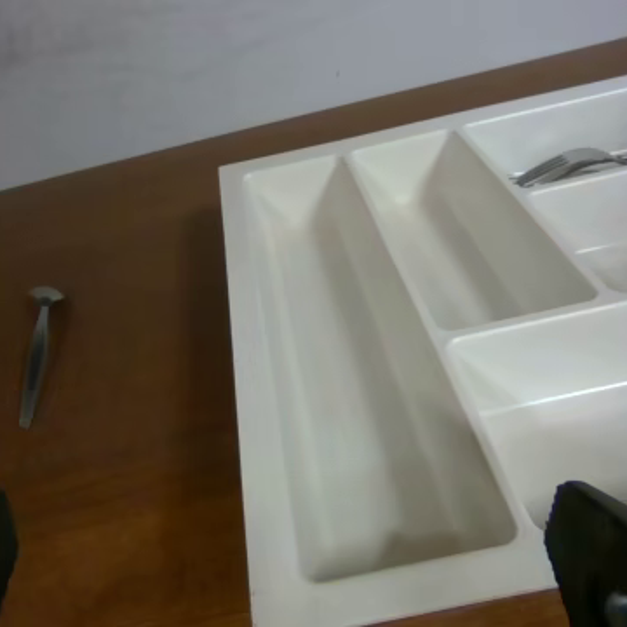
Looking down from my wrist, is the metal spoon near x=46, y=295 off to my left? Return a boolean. True
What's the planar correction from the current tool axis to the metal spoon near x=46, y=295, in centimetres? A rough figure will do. 18 centimetres left / 10 centimetres down.
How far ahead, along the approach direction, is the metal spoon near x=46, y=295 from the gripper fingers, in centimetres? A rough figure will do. About 32 centimetres.
